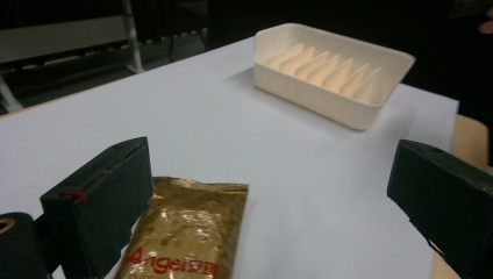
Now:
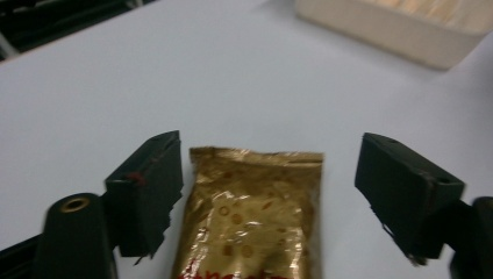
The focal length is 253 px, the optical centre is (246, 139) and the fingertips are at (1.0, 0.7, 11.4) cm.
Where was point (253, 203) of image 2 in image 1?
[189, 213]
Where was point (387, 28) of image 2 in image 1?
[317, 99]
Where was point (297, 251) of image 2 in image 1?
[213, 245]
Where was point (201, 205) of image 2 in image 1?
[152, 213]
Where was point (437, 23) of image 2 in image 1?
[347, 97]
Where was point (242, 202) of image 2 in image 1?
[181, 212]
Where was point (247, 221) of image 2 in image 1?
[182, 224]
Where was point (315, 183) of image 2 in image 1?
[241, 205]
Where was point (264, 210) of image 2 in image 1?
[196, 218]
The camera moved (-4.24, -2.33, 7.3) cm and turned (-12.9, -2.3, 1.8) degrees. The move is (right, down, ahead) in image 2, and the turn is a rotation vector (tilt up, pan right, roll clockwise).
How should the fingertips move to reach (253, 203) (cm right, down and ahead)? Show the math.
Same point in image 1: (189, 213)
Lens distortion: small
With the camera's turn undone = (189, 213) rotated by (12.9, 2.3, -1.8) degrees = (203, 155)
Parallax in x = 203 - 253 = -50 px
Pixels from centre = 203 - 246 = -43 px
Depth = (focal length * move right - pixels from centre * move ahead) / parallax = (253 * (-4.24) - (-43) * 7.3) / (-50) = (-1072.72 - (-313.9)) / (-50) = -758.82 / (-50) = 15.2 cm
Right of the camera = (x - centre x) * depth / focal length = (253 - 246) * 15.2 / 253 = 0.4 cm
Down from the camera = (y - centre y) * depth / focal length = (203 - 139) * 15.2 / 253 = 3.8 cm
Offset = (right, down, depth) - fingertips = (0.4, 3.8, 15.2) - (1.0, 0.7, 11.4) = (-0.6, 3.1, 3.8) cm
Between the fingers? no
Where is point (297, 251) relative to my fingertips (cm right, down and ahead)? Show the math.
Same point in image 1: (213, 245)
Lens distortion: small
With the camera's turn undone = (213, 245) rotated by (12.9, 2.3, -1.8) degrees = (227, 183)
Parallax in x = 227 - 297 = -70 px
Pixels from centre = 227 - 246 = -19 px
Depth = (focal length * move right - pixels from centre * move ahead) / parallax = (253 * (-4.24) - (-19) * 7.3) / (-70) = (-1072.72 - (-138.7)) / (-70) = -934.02 / (-70) = 13.3 cm
Right of the camera = (x - centre x) * depth / focal length = (297 - 246) * 13.3 / 253 = 2.7 cm
Down from the camera = (y - centre y) * depth / focal length = (251 - 139) * 13.3 / 253 = 5.9 cm
Offset = (right, down, depth) - fingertips = (2.7, 5.9, 13.3) - (1.0, 0.7, 11.4) = (1.7, 5.2, 1.9) cm
Between the fingers? no
